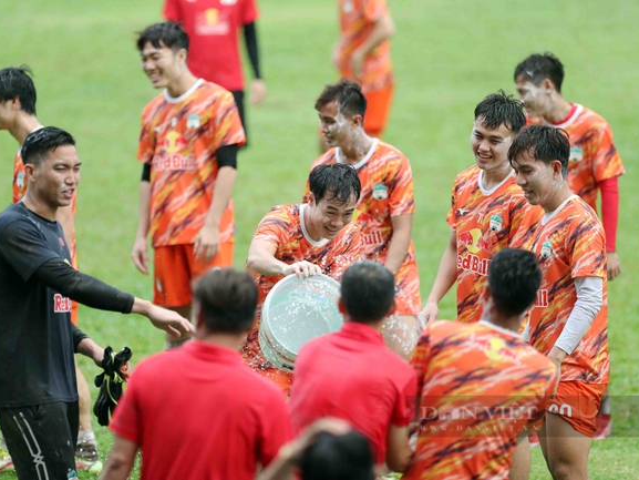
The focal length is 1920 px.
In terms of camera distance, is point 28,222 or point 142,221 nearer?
point 28,222

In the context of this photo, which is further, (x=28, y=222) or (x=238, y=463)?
(x=28, y=222)

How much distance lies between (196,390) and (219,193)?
7490mm

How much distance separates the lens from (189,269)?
14.7 meters

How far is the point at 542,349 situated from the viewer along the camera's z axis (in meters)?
10.1

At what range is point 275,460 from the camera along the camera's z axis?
21.1 ft

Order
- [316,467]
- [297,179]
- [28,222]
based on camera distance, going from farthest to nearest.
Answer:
[297,179], [28,222], [316,467]

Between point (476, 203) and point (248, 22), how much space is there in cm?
968

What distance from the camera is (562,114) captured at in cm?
1377

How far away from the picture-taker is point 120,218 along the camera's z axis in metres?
26.8

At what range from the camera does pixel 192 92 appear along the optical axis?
567 inches

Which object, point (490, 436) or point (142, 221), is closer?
point (490, 436)

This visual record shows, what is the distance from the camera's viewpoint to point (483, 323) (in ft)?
25.2

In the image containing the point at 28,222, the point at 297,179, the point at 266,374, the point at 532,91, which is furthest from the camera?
the point at 297,179

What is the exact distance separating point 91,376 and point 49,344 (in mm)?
6845

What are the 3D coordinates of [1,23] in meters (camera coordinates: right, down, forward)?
(-8.87, -6.03, 53.56)

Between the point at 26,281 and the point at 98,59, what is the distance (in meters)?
40.6

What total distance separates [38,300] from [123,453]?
6.53ft

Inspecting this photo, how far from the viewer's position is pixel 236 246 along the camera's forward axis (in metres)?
23.8

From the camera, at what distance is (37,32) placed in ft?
171

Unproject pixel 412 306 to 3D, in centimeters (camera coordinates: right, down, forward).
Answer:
(64, 46, 1330)

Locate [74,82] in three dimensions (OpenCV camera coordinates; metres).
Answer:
(-5.73, -3.68, 44.94)

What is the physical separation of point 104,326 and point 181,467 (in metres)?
11.6
